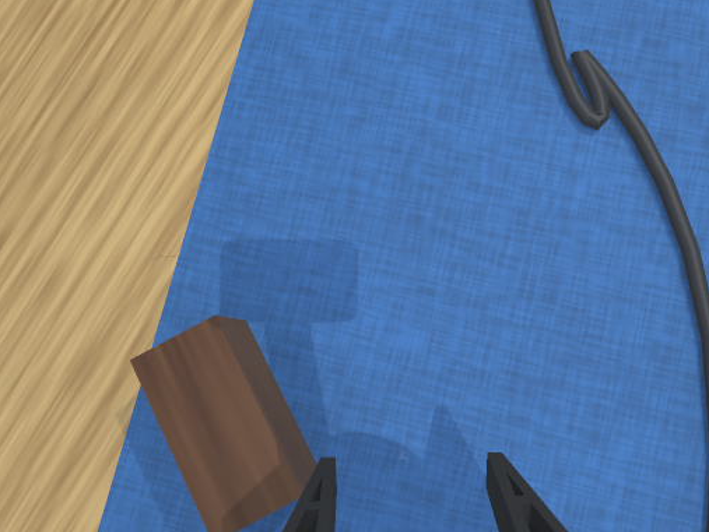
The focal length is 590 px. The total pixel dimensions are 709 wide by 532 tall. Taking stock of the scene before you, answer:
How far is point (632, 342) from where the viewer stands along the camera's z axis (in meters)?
0.203

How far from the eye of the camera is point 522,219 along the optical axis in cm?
21.3

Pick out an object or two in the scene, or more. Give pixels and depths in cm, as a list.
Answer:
- block (225, 423): 17.9 cm

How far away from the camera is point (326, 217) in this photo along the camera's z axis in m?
0.220

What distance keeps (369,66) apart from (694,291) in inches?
5.57

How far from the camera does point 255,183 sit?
0.224m

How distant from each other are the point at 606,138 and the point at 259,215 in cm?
13.0

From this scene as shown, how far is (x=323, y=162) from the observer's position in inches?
8.78

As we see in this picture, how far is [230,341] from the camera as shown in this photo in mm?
184

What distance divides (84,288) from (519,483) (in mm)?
173

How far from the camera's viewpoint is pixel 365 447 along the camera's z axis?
20.7cm

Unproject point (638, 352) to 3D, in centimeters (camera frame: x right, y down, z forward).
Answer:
(9.8, 3.0, 20.2)

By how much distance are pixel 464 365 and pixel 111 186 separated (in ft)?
0.490

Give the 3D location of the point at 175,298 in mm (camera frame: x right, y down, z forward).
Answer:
(-66, 12, 221)

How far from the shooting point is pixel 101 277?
0.227 metres
